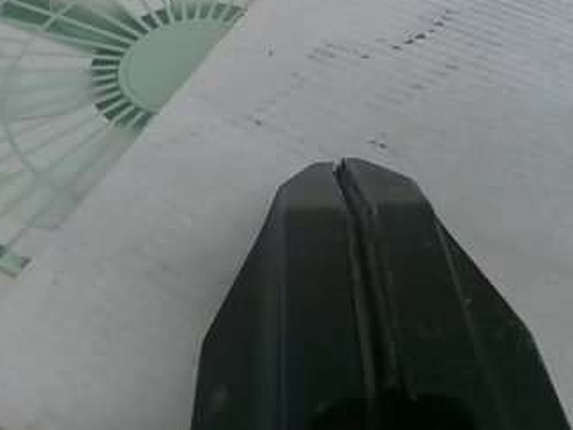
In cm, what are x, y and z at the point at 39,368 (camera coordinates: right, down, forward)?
(-3.4, 2.1, 10.0)

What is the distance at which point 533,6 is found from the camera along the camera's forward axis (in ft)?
0.438

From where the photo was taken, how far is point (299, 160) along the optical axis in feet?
0.383

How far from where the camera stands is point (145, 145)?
12.7 centimetres

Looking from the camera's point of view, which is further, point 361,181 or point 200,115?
point 200,115

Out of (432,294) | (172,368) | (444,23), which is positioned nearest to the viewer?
(432,294)

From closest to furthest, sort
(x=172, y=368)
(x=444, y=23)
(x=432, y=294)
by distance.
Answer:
1. (x=432, y=294)
2. (x=172, y=368)
3. (x=444, y=23)

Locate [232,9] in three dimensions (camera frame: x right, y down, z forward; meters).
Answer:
(-0.012, -0.046, 0.154)

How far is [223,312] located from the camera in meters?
0.074

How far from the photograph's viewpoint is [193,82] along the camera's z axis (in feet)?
0.442

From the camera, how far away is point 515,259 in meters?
0.102

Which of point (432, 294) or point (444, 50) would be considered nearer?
point (432, 294)

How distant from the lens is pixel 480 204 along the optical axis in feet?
0.353

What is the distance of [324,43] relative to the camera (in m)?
0.136

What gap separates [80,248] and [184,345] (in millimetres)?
28

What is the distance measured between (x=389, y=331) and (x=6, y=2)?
0.142 metres

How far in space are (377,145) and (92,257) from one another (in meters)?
0.049

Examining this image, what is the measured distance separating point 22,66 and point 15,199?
39 mm

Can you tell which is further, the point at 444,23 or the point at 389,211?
the point at 444,23

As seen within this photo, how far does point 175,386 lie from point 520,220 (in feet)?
0.182

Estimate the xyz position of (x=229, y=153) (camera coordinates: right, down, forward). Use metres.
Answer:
(-0.010, -0.011, 0.122)

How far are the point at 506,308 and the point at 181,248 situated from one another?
0.057 m

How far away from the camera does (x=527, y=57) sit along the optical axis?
0.413 feet
